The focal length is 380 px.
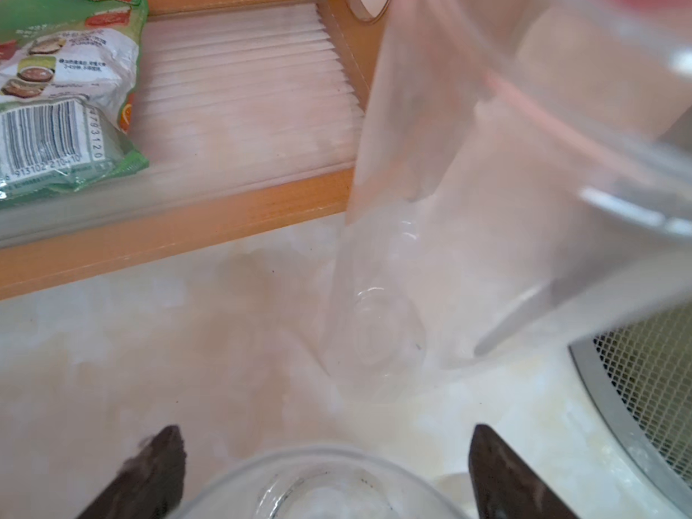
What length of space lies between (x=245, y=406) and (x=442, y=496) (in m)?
0.090

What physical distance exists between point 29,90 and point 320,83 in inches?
6.35

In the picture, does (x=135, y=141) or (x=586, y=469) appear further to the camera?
(x=135, y=141)

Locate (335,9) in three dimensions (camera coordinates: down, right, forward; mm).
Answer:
(-165, -8, 252)

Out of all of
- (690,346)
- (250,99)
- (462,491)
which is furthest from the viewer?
(250,99)

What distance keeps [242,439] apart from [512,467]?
11.9 cm

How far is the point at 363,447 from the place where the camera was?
0.171 m

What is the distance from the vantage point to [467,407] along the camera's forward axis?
0.604 ft

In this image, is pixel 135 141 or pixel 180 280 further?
pixel 135 141

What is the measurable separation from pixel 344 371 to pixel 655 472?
142mm

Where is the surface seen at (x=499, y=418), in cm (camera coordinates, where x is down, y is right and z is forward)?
(6.8, 7.1, 18.4)

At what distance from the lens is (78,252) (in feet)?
0.534

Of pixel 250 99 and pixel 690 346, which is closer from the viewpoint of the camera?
pixel 690 346

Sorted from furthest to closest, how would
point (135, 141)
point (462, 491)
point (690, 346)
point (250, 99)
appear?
point (250, 99) > point (135, 141) > point (462, 491) > point (690, 346)

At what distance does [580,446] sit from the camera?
7.29 inches

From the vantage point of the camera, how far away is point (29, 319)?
17.0cm

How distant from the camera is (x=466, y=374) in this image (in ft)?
0.624

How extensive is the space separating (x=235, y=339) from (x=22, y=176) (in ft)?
0.383

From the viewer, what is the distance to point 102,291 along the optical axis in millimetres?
180

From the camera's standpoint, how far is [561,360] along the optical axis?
0.200 metres

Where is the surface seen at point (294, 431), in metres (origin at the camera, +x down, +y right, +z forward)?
(0.070, -0.023, 0.170)

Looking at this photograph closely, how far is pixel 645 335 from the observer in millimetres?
166

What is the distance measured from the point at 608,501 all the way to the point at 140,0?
346 millimetres
